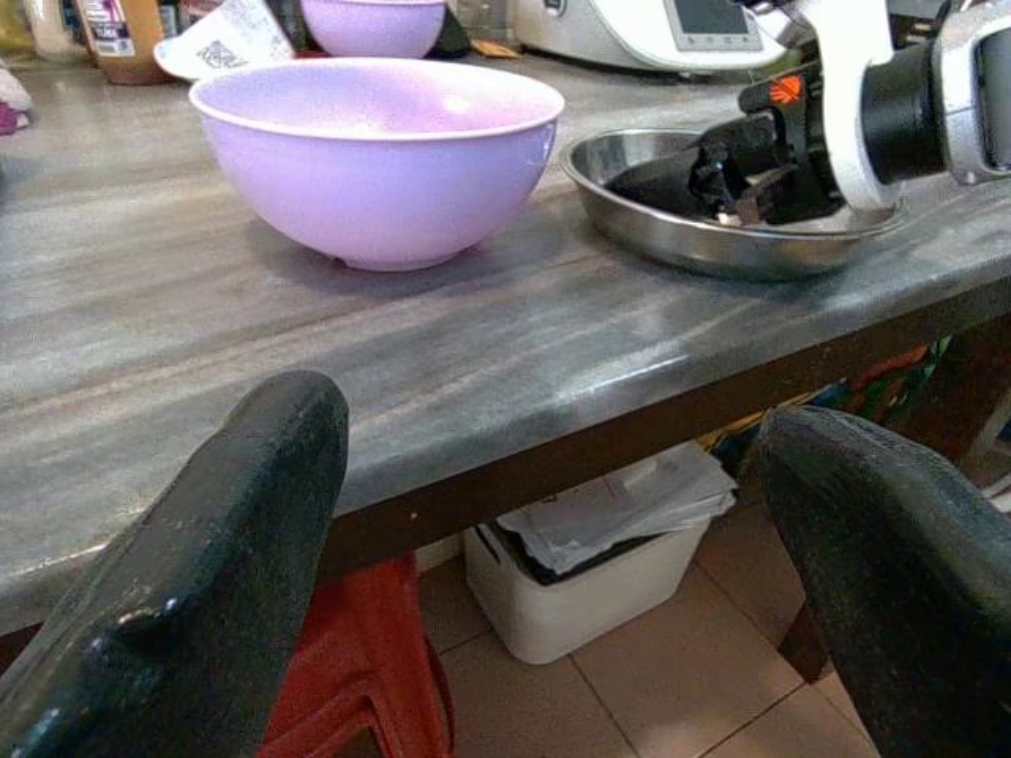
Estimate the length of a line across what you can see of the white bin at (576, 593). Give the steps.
True size ≈ 29.6 cm
Opposite edges: (475, 596), (673, 591)
Apparent size = sqrt((673 - 475)^2 + (596 - 591)^2) = 198 px
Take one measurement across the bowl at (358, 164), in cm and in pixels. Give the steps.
True size ≈ 12.0 cm
Opposite edges: (220, 164), (545, 164)
Apparent size = 545 - 220 = 325 px
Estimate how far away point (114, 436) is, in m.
0.176
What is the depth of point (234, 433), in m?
0.076
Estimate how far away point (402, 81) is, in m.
0.315
